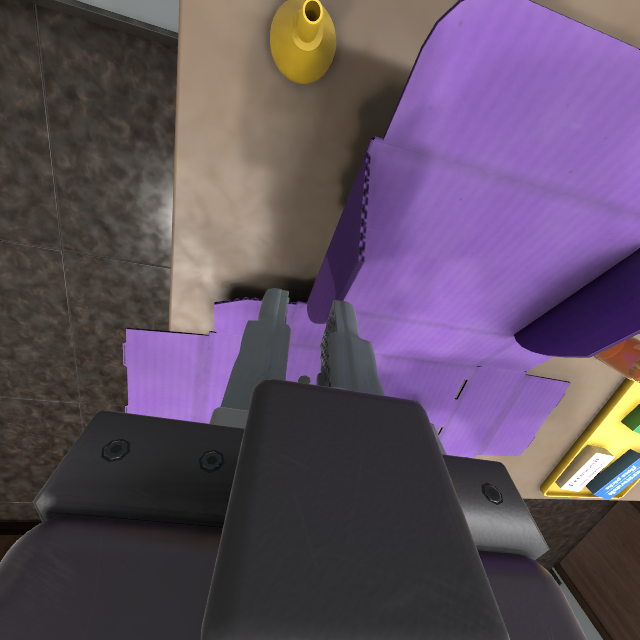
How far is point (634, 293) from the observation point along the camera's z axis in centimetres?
20.6

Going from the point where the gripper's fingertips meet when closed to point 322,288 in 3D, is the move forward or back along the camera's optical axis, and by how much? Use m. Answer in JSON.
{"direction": "forward", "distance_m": 0.049}

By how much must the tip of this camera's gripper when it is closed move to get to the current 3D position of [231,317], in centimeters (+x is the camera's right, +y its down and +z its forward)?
(-6.8, -0.2, 11.4)

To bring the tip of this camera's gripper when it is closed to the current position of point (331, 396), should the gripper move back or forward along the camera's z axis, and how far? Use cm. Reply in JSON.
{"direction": "back", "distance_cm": 10.3}

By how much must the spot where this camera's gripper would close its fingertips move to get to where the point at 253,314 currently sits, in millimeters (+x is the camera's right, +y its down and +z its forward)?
(-49, -4, 111)

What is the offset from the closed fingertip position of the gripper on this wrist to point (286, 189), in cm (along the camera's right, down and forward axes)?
(-1.9, -10.1, 9.2)

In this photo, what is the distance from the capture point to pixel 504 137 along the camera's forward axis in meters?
0.152

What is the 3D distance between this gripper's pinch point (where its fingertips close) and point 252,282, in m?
0.137

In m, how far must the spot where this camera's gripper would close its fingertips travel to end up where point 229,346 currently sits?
0.166

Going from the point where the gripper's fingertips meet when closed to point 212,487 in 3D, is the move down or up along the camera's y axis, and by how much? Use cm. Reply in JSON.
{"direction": "down", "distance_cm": 3.1}

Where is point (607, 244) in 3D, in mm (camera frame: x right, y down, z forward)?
(187, -49, 209)

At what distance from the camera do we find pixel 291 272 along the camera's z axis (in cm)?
28.1

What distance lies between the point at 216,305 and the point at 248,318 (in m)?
0.029

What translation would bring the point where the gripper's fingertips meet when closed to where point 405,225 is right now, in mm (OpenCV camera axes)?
(59, -57, 36)

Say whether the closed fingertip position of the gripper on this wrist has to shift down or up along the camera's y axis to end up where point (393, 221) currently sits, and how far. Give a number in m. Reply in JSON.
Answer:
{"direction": "up", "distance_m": 0.058}

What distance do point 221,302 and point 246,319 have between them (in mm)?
27

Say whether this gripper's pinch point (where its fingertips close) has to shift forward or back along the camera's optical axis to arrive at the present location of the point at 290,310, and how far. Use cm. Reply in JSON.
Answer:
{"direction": "forward", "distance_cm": 10.7}

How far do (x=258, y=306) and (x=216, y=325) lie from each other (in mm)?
49

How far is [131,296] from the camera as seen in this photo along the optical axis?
1.077 meters

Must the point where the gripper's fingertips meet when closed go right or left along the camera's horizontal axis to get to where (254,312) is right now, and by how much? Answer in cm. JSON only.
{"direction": "left", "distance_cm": 4.7}
